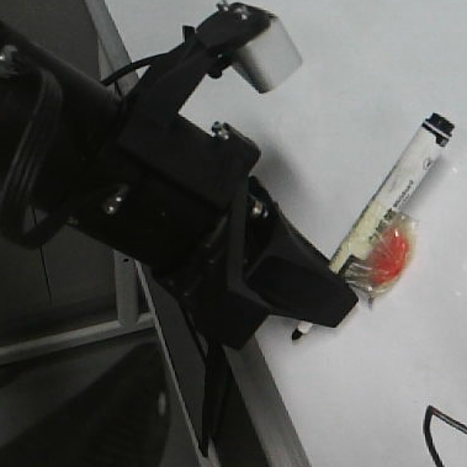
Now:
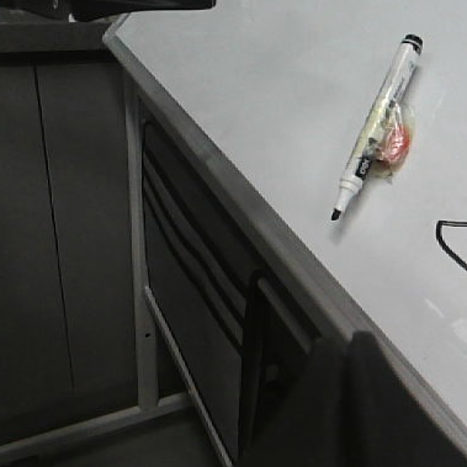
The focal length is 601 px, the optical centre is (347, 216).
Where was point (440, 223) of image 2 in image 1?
[431, 411]
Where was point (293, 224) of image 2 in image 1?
hidden
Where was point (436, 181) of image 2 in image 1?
[434, 343]
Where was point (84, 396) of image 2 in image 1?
[62, 309]
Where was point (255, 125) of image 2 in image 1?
hidden
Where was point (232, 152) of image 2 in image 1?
hidden
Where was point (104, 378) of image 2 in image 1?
[82, 295]
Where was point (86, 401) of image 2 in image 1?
[64, 313]
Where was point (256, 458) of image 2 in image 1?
on the gripper
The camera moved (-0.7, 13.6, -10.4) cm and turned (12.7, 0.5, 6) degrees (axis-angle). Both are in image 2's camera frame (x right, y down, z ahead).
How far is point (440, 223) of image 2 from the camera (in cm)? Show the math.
Match in image 1: (431, 411)
Lens distortion: small
Without the rotation = (431, 411) rotated by (-12.7, -0.5, -6) degrees = (463, 561)
Disparity in y = 561 - 223 = 338 px
Pixels from centre = 561 - 216 = 345 px
Depth = (focal length * move down - pixels from centre * move ahead) / disparity = (601 * 13.6 - 345 * (-10.4)) / 338 = (8173.6 - (-3588)) / 338 = 11761.6 / 338 = 34.8 cm
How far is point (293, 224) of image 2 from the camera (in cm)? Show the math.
Match in image 1: hidden, so can't triangulate
Estimated depth ~ 42.8 cm
